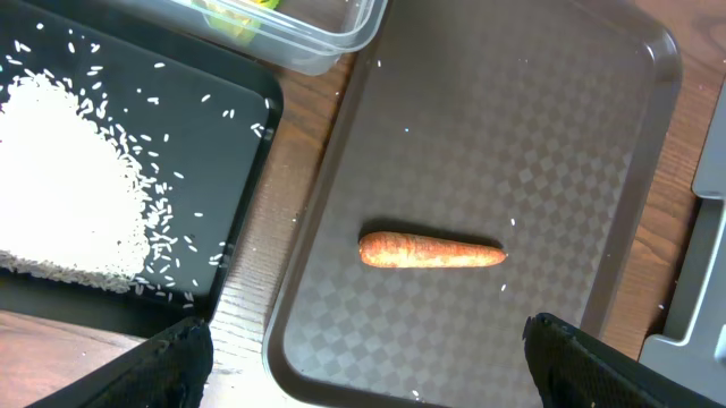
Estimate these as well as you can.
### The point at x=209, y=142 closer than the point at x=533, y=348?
No

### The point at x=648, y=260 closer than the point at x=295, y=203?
No

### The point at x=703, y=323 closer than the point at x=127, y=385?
No

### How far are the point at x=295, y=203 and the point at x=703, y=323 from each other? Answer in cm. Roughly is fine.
Straight line: 39 centimeters.

